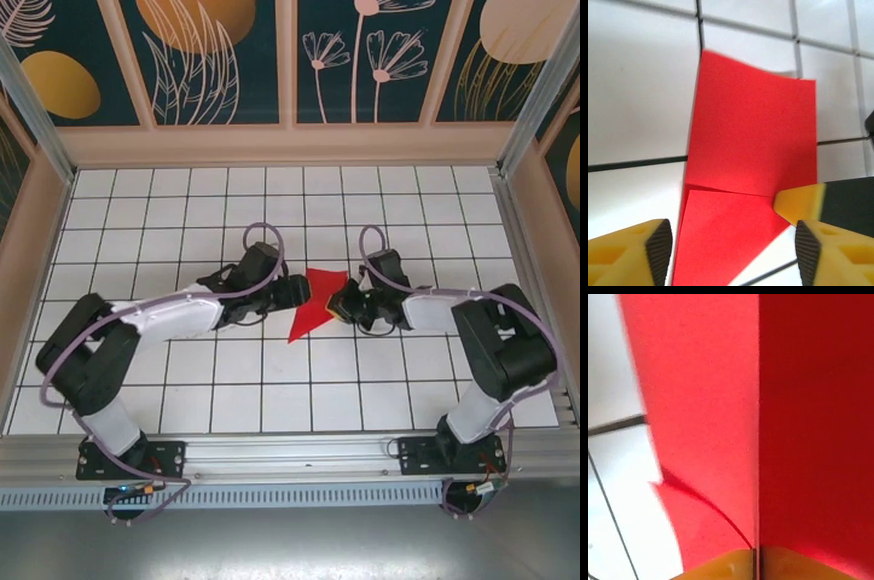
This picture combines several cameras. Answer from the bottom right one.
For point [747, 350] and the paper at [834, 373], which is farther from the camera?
point [747, 350]
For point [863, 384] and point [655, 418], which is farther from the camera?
point [655, 418]
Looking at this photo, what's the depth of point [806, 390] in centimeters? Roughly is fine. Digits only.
8
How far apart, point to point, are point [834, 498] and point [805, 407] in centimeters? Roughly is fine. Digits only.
2
